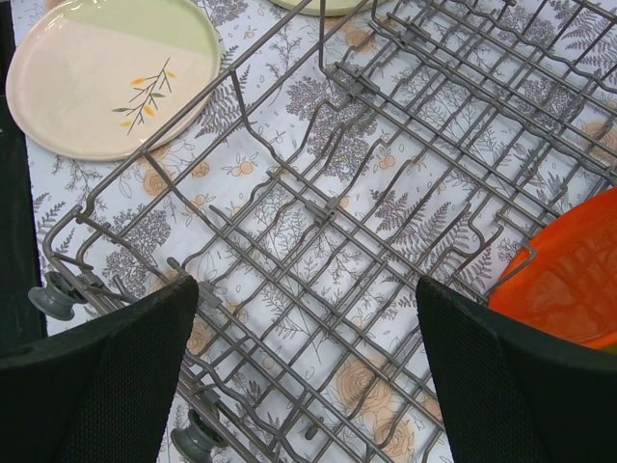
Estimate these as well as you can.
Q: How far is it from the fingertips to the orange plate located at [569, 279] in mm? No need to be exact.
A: 225 mm.
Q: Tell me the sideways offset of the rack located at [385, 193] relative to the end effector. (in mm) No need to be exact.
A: 68 mm right.
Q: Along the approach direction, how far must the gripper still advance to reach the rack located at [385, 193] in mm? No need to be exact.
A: 162 mm.
